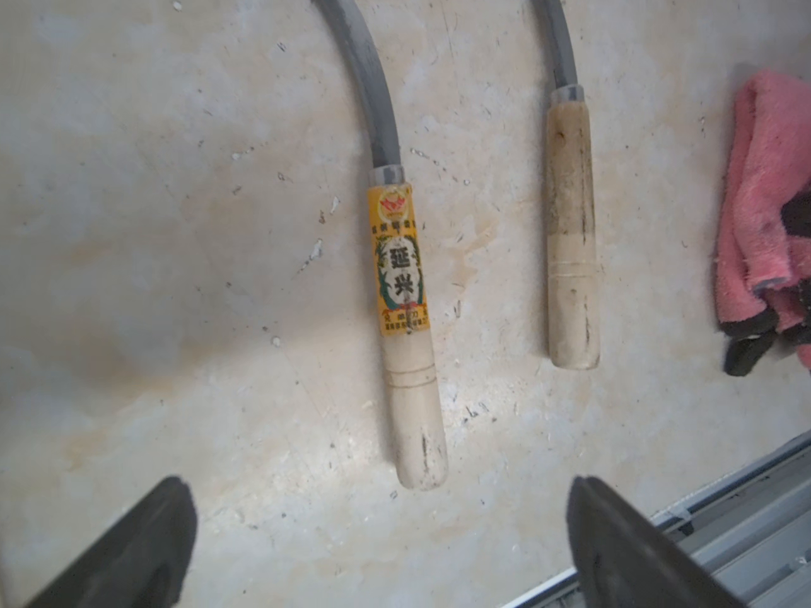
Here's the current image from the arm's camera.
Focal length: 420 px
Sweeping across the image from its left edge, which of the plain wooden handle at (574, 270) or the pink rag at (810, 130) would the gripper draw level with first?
The plain wooden handle
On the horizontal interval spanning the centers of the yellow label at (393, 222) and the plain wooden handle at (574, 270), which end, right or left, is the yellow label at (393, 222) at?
Left
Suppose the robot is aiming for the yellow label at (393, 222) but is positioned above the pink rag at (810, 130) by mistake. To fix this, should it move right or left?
Left
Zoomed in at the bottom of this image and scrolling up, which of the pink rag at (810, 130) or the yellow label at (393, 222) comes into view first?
The yellow label
